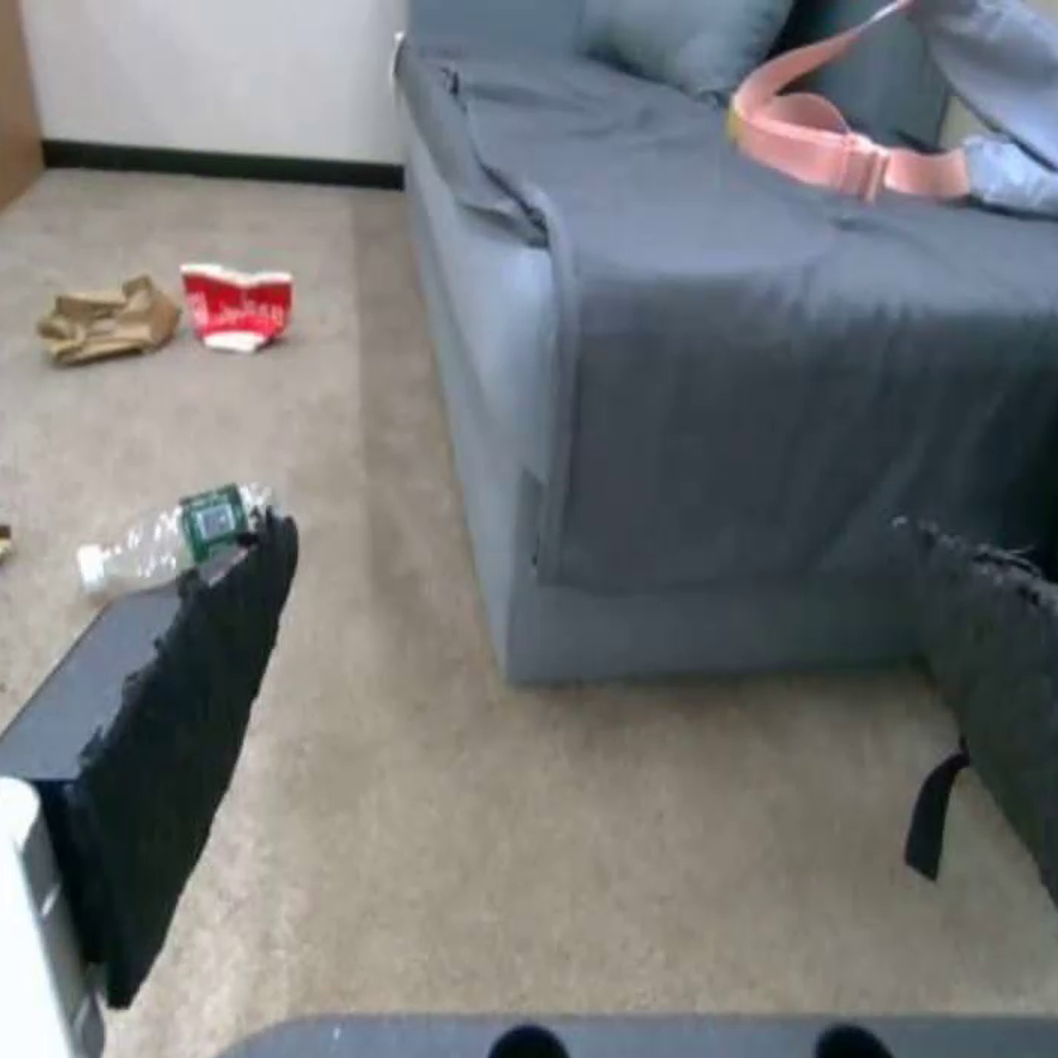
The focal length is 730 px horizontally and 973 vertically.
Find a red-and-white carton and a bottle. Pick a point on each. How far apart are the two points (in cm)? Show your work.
Red-and-white carton: at (236, 305), depth ≈ 111.7 cm
Bottle: at (176, 534), depth ≈ 71.2 cm
Difference in the image plane ≈ 28.8 cm
Depth difference = 111.7 − 71.2 = 40.5 cm
Total distance = √(difference in the image plane² + depth difference²) = √(28.8² + 40.5²) = 49.7 cm
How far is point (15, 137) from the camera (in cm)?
152.5
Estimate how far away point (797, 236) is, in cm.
60.8
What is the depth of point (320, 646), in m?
0.70
